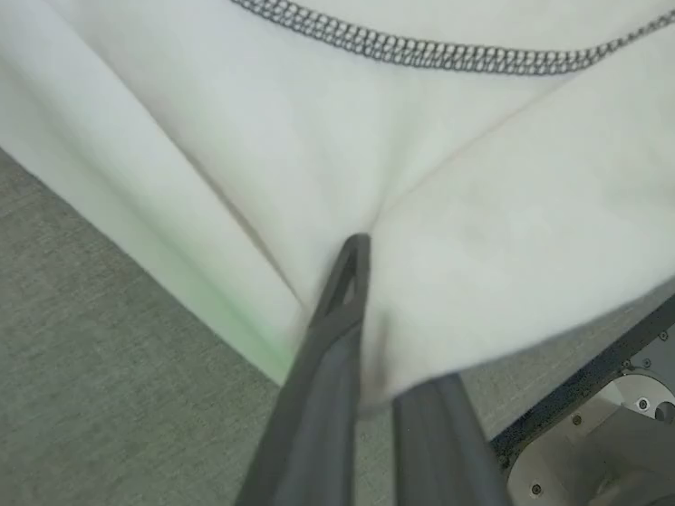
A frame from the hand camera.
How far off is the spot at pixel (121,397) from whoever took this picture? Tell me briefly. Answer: The camera is 123 millimeters from the spot at pixel (121,397).
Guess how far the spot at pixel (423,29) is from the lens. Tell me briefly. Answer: About 117 millimeters.
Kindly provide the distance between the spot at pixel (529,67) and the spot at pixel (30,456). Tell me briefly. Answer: My estimate is 173 millimeters.
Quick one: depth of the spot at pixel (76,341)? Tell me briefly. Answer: Its depth is about 118 millimeters.
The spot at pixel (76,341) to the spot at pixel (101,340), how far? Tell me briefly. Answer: About 6 millimeters.
